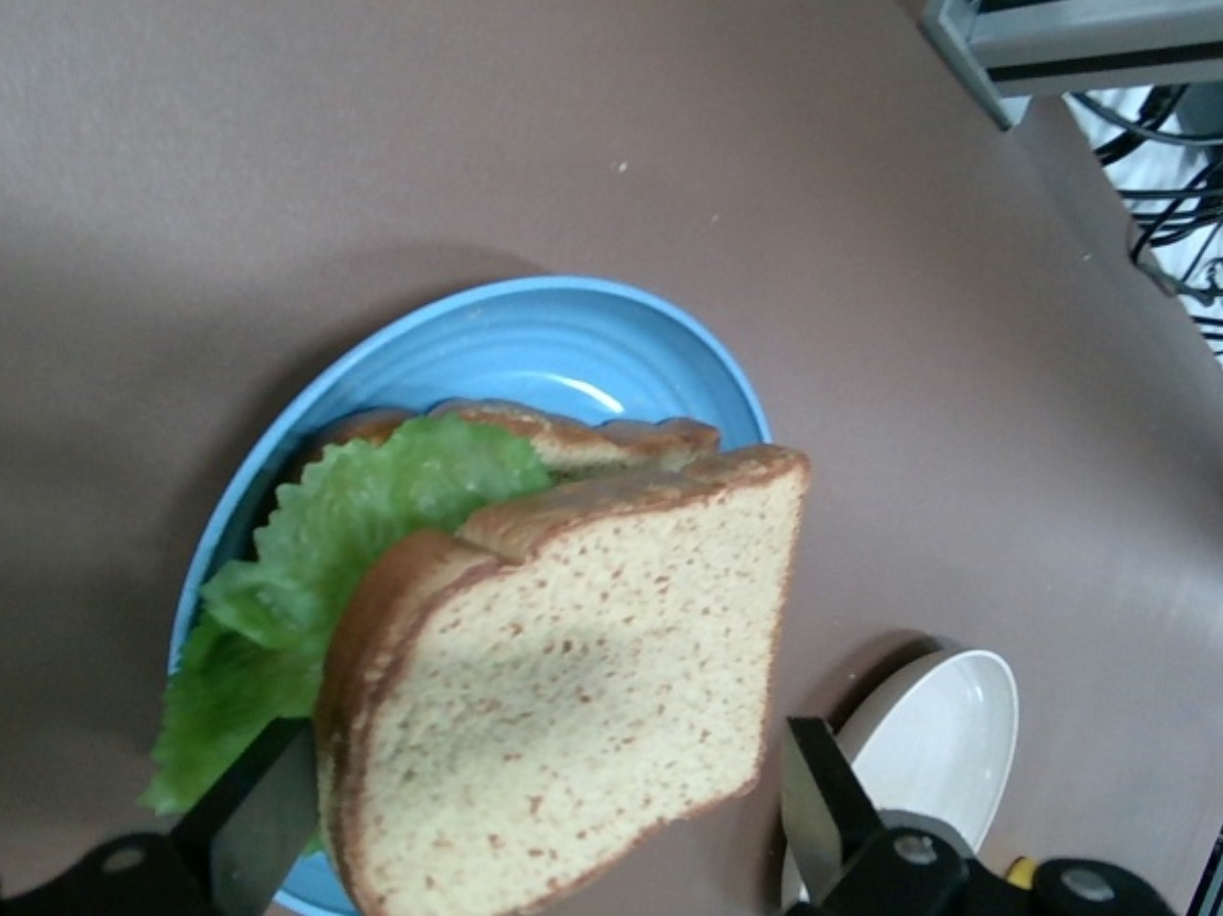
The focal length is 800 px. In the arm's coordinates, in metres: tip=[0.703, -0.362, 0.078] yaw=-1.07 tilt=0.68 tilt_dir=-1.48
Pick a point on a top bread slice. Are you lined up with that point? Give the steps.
Top bread slice: pixel (575, 702)
Spot straight below the gripper: (538, 719)
Gap right in the image ≈ 0.010 m
Gap up in the image ≈ 0.000 m
Image right, in the arm's axes = (cos(yaw), sin(yaw)) = (cos(-1.07), sin(-1.07)) = (0.480, -0.877)
Image up, in the arm's axes = (-sin(yaw), cos(yaw)) = (0.877, 0.480)
Move = gap right × image right + gap up × image up = 0.010 × (0.480, -0.877) + 0.000 × (0.877, 0.480) = (0.005, -0.009) m
Target = tip + move = (0.703, -0.362) + (0.005, -0.009) = (0.708, -0.371) m
Distance to move = √(0.005² + (-0.009)²) = 0.010 m
Lined up (within 0.02 m)? 0.010 < 0.02, so yes
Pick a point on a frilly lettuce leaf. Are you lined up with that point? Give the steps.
Frilly lettuce leaf: pixel (360, 536)
Spot straight below the gripper: (538, 719)
Gap right in the image ≈ -0.018 m
Gap up in the image ≈ 0.033 m
Image right, in the arm's axes = (cos(yaw), sin(yaw)) = (cos(-1.07), sin(-1.07)) = (0.480, -0.877)
Image up, in the arm's axes = (-sin(yaw), cos(yaw)) = (0.877, 0.480)
Move = gap right × image right + gap up × image up = -0.018 × (0.480, -0.877) + 0.033 × (0.877, 0.480) = (0.020, 0.032) m
Target = tip + move = (0.703, -0.362) + (0.020, 0.032) = (0.723, -0.330) m
Distance to move = √(0.020² + 0.032²) = 0.038 m
Lined up (within 0.02 m)? 0.038 ≥ 0.02, so no
